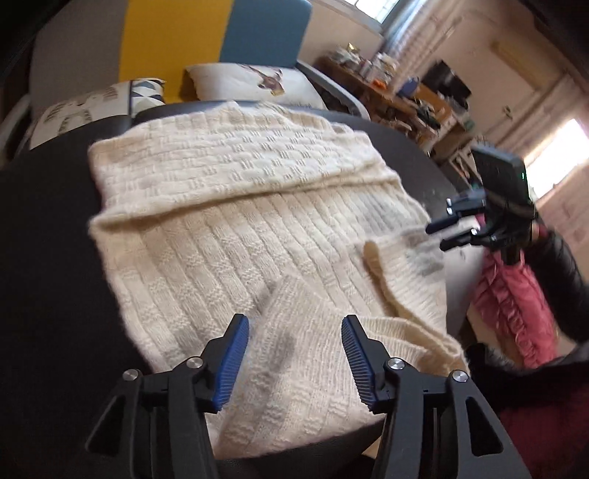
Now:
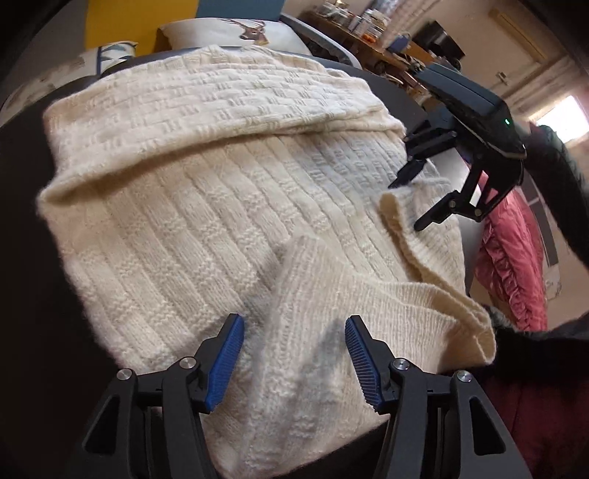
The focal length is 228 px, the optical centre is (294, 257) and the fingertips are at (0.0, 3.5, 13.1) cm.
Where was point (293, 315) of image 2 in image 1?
[273, 330]
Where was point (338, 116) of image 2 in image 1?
[333, 174]
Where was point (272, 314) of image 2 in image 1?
[259, 329]
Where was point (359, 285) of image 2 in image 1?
[334, 316]
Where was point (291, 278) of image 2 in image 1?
[275, 305]
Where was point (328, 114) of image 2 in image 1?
[323, 174]
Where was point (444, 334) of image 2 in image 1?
[414, 362]
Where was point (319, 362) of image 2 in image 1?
[292, 367]
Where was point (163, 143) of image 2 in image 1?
[190, 198]
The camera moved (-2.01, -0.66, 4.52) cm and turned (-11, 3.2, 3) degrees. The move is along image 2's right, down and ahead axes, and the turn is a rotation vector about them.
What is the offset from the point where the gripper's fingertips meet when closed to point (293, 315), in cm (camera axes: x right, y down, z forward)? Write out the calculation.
Match in image 1: (273, 330)
Lens distortion: too large to triangulate
Depth by eye ~ 11.6 cm
Right of the camera = (x - centre x) * depth / focal length = (293 - 294) * 11.6 / 228 = -0.1 cm
Down from the camera = (y - centre y) * depth / focal length = (315 - 257) * 11.6 / 228 = 3.0 cm
Offset = (right, down, depth) - fingertips = (-0.1, 3.0, 11.6) - (0.0, 3.5, 13.1) = (-0.1, -0.5, -1.5) cm
Would closing now pinch that exact spot? yes
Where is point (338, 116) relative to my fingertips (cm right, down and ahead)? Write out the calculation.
Match in image 1: (333, 174)
Lens distortion: too large to triangulate
Depth by eye ~ 20.2 cm
Right of the camera ~ 4.6 cm
Down from the camera ~ -14.7 cm
Offset = (right, down, depth) - fingertips = (4.6, -14.7, 20.2) - (0.0, 3.5, 13.1) = (4.6, -18.2, 7.1) cm
Would closing now pinch that exact spot? no
